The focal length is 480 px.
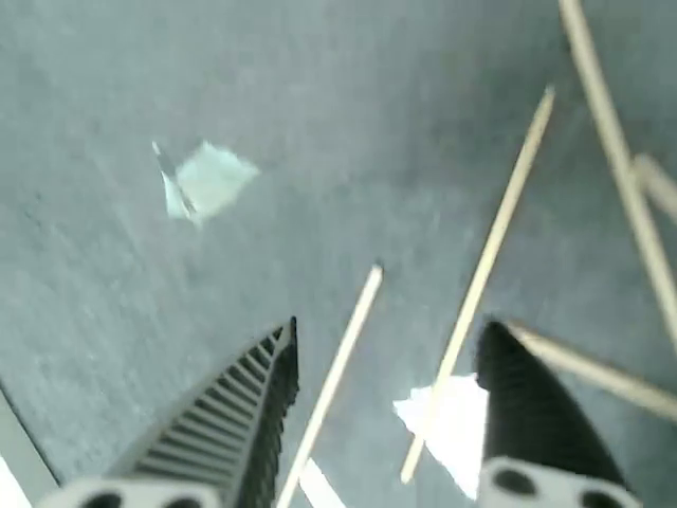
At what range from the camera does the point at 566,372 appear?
0.693 ft

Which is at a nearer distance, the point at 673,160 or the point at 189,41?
the point at 673,160

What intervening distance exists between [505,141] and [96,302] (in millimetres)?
244

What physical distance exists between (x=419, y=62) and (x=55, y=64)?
213 mm

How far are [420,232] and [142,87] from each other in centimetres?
17.2

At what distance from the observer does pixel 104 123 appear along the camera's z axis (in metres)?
0.273

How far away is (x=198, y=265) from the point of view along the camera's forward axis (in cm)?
26.3

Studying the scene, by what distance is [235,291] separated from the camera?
25.7 centimetres

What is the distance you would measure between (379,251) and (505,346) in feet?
0.396

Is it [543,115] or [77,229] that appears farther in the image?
[77,229]

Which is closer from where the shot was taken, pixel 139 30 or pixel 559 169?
pixel 559 169

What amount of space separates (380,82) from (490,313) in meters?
0.119

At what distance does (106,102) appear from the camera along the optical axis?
0.271 m

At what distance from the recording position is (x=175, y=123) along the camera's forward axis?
259 mm

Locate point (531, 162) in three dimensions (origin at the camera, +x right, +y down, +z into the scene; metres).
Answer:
(0.084, -0.039, 0.206)

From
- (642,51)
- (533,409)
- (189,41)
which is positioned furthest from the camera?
(189,41)

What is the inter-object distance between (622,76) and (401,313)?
13.6 centimetres

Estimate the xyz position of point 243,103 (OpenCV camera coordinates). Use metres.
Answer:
(-0.048, -0.077, 0.245)

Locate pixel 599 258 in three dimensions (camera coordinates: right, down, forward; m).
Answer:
(0.110, 0.002, 0.202)

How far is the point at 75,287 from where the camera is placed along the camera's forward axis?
0.291 meters

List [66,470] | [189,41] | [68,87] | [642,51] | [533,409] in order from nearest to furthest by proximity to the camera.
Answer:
1. [533,409]
2. [642,51]
3. [189,41]
4. [68,87]
5. [66,470]

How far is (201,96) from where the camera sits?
252 mm

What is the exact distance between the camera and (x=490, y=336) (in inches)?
4.72
